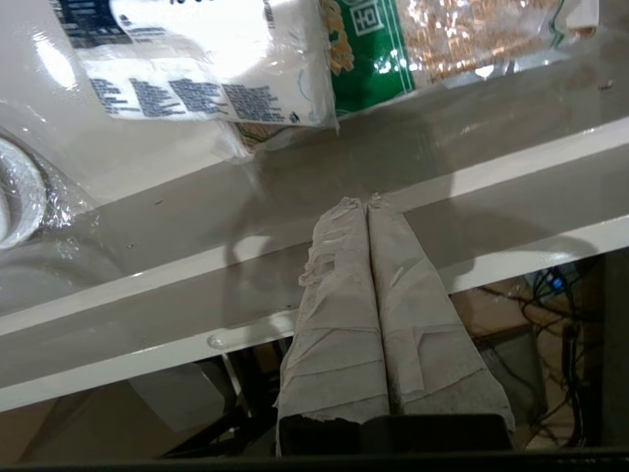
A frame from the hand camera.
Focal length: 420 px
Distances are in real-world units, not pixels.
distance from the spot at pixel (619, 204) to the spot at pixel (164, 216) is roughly 30 cm
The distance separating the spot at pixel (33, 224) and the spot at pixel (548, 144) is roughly 42 cm.
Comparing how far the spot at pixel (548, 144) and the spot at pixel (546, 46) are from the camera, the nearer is the spot at pixel (548, 144).
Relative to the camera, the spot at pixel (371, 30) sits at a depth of 28 cm.
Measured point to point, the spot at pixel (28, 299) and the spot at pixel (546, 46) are 41 cm apart.
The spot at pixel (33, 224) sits 40 cm from the camera.
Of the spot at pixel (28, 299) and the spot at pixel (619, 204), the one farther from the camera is the spot at pixel (28, 299).
